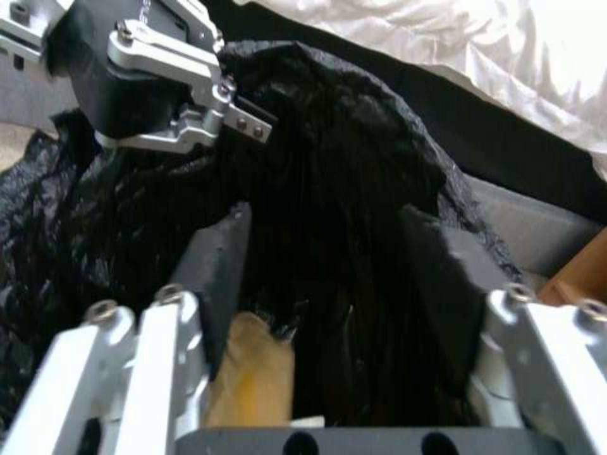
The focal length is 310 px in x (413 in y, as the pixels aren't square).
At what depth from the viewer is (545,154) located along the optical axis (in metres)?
0.769

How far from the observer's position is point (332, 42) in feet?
1.745

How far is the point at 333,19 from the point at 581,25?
42.9cm

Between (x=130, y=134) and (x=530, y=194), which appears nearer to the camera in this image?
(x=130, y=134)

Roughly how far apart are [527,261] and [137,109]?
3.707 feet

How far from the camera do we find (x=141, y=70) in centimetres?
12.7

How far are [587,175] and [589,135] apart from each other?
24.1 cm

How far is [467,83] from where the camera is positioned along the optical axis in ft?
1.920

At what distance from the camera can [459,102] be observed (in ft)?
2.148

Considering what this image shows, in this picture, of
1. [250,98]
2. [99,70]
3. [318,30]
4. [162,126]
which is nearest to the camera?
[99,70]

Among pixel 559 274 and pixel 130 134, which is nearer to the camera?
pixel 130 134

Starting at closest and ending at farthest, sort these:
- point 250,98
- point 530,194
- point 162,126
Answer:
point 162,126 < point 250,98 < point 530,194

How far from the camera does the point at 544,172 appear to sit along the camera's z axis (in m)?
0.801

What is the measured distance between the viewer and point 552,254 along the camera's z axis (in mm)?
958

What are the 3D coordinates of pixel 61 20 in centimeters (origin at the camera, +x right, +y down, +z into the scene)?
(-9.9, -6.4, 12.5)

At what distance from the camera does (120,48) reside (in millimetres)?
118

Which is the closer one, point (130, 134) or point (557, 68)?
point (130, 134)

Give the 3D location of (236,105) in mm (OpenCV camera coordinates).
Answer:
(-37, -51, 168)

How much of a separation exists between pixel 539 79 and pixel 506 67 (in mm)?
74

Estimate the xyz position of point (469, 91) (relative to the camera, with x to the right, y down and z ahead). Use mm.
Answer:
(347, -215, 640)

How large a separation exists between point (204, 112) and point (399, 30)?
17.56 inches

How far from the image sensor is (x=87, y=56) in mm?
124

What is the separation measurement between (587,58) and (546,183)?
0.341 m
